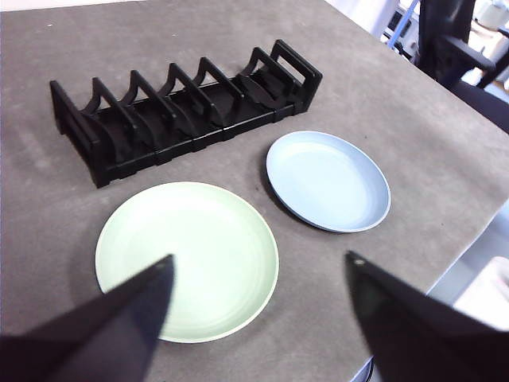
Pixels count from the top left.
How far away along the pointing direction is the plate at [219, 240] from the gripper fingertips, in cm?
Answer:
29.4 cm forward.
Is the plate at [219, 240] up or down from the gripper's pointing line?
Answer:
It's down.
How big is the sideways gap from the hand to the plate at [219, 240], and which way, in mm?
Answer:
About 52 mm to the left.
